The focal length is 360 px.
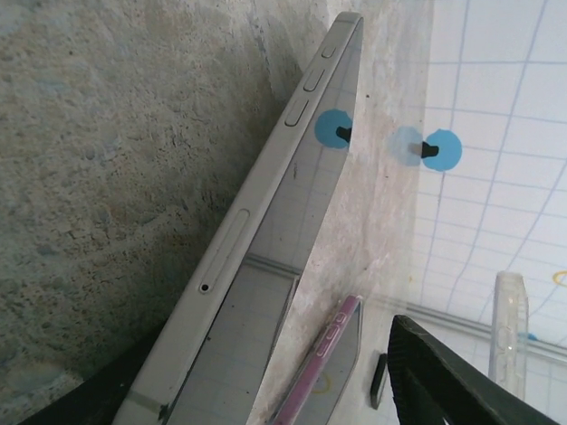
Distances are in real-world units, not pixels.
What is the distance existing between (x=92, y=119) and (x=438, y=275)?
0.912m

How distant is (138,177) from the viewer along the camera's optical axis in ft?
0.247

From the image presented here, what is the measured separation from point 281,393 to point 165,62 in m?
0.170

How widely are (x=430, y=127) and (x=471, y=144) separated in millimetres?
65

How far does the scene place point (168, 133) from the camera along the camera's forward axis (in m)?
0.080

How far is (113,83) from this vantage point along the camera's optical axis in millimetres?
66

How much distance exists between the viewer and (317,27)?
139 mm

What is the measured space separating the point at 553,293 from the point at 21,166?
36.55 inches

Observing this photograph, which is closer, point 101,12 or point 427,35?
point 101,12

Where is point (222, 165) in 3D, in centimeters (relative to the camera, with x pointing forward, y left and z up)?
(10.1, 1.7, 1.3)

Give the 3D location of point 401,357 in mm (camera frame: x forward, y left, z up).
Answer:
(86, -29, -35)

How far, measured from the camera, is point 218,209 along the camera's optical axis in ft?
0.341

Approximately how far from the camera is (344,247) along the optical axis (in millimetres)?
243

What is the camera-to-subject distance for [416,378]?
0.252ft

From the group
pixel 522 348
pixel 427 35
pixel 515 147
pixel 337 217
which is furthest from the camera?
pixel 515 147

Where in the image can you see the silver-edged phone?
(282, 231)

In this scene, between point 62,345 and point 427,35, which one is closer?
point 62,345

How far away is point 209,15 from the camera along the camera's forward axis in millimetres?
85
